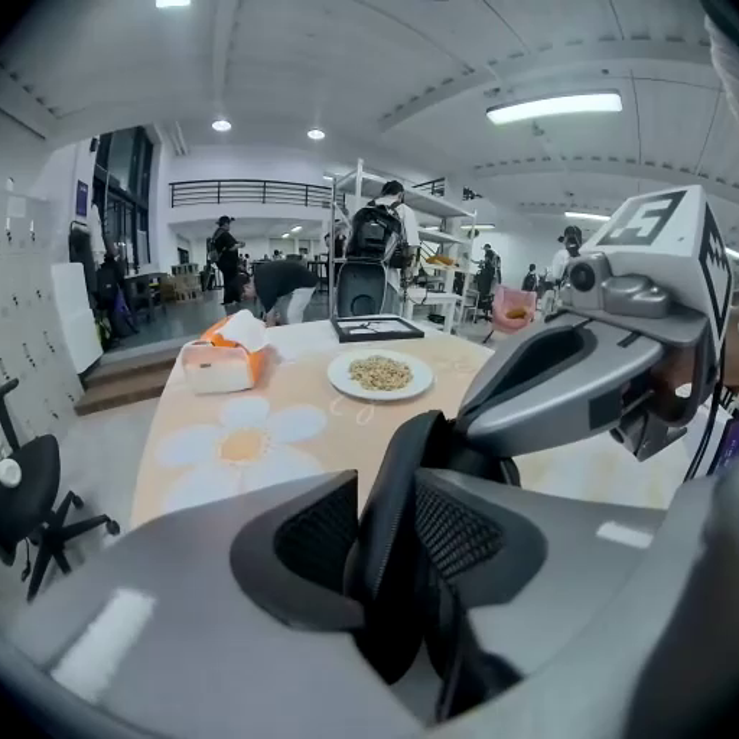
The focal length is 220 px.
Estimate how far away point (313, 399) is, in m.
0.262
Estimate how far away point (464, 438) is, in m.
0.106
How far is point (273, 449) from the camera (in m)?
0.183
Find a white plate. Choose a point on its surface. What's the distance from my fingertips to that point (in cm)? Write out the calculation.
Where the fingertips would meet: pixel (399, 464), depth ≈ 11.0 cm
White plate: pixel (338, 373), depth ≈ 30.6 cm
Ahead = object depth − fingertip depth = 30.6 − 11.0 = 19.6 cm
Right of the fingertips ≈ -7.4 cm
Down from the fingertips ≈ -4.1 cm
Distance = √(ahead² + right² + down²) = √(19.6² + (-7.4)² + (-4.1)²) = 21.3 cm
